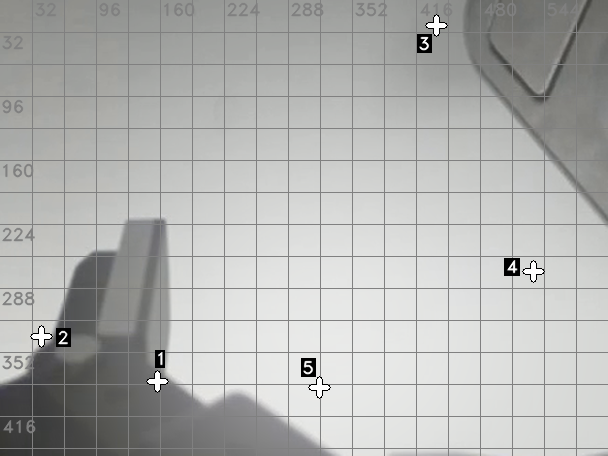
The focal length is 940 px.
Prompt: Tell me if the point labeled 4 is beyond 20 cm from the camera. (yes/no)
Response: Yes.

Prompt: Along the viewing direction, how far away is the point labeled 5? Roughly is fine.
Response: 36 cm.

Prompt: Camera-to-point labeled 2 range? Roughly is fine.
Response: 29 cm.

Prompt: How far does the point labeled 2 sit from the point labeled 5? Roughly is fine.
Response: 11 cm.

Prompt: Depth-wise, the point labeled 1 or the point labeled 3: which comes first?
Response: The point labeled 1.

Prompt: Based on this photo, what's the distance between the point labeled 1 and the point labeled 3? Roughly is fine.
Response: 17 cm.

